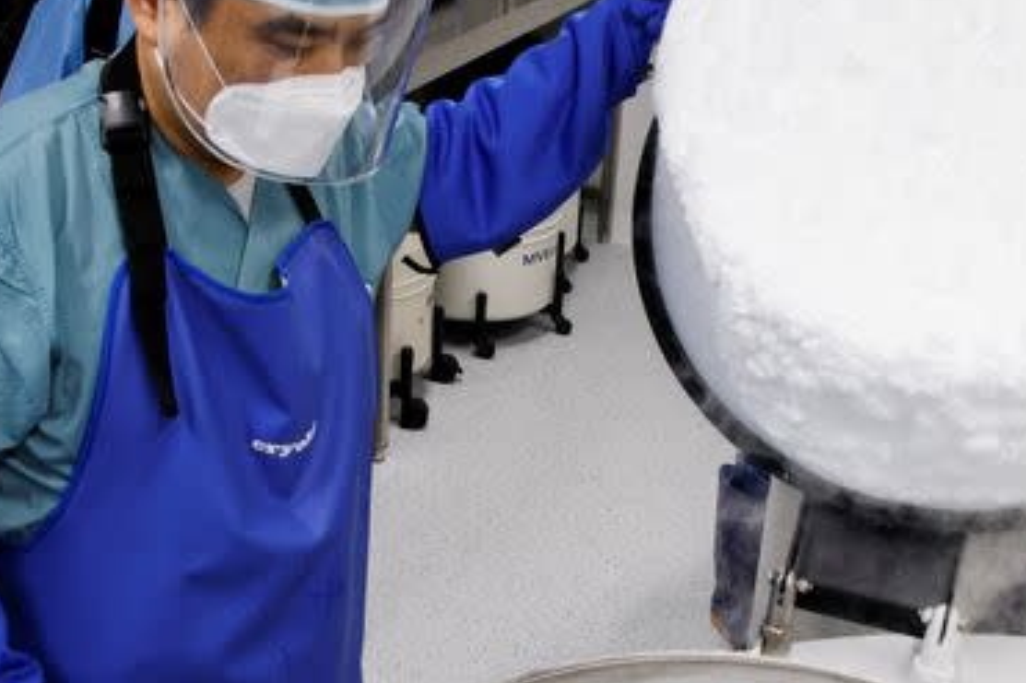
the frost-covered tank lid at [994, 156] vs the blue apron farther - The blue apron
viewer distance to the white n95 mask - 157 cm
